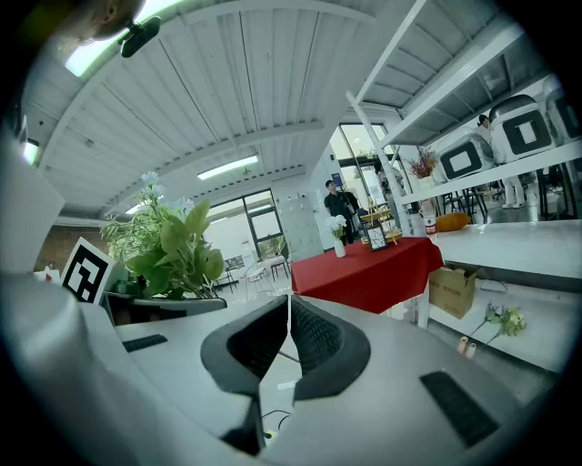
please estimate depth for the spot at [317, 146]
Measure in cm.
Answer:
288.9
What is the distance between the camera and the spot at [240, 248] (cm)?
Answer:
388.3
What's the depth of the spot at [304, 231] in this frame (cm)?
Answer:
374.5
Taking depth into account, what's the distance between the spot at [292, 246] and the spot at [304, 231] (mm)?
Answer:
513
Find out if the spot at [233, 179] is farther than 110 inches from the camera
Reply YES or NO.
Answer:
YES.
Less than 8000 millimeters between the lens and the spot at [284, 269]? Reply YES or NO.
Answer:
YES.
